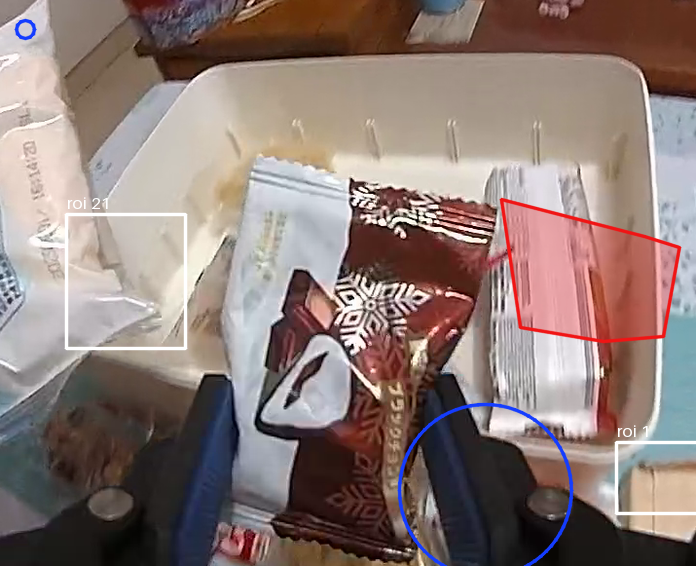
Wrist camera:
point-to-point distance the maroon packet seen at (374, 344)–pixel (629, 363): 7 inches
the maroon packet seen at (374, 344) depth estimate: 4 inches
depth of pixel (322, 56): 39 inches
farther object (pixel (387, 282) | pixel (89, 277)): Pixel (89, 277)
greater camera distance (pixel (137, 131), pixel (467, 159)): Pixel (137, 131)
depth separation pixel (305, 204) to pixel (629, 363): 5 inches
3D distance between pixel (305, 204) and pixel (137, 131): 20 inches
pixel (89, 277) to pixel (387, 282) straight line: 4 inches
